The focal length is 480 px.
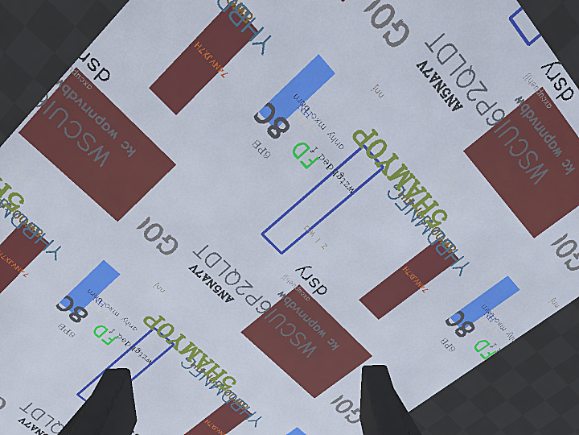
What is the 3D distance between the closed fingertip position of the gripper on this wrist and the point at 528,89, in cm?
14.8

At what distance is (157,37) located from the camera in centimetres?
17.4

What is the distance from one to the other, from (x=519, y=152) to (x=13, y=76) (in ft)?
0.639

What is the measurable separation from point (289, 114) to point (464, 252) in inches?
3.67

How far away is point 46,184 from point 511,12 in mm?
187

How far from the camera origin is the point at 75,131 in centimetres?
18.6

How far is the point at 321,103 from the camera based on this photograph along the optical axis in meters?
0.181

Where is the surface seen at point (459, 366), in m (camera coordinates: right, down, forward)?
(0.079, 0.069, 0.222)

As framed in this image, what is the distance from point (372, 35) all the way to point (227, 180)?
7.7cm

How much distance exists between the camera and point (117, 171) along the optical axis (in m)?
0.191

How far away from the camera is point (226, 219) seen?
0.649ft

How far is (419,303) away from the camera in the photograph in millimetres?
211

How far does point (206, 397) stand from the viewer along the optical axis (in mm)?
229

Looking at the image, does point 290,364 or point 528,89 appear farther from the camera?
point 290,364

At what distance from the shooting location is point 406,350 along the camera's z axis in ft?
0.719

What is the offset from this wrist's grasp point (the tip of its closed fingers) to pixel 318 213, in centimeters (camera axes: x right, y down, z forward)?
(2.2, -4.4, 8.0)

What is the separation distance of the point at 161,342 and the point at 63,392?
0.057m

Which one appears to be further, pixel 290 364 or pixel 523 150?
pixel 290 364

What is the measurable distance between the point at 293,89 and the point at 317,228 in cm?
5.7

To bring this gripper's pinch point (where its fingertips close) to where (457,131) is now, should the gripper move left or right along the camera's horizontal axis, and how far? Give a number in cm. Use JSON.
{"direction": "right", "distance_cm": 7.5}

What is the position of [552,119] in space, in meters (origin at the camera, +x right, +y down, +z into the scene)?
(0.100, -0.037, 0.183)

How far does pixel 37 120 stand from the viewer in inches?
7.25

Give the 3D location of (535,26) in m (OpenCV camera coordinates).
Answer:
(0.088, -0.068, 0.172)

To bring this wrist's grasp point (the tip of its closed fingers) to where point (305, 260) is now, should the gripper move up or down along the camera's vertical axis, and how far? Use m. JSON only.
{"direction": "up", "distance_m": 0.024}
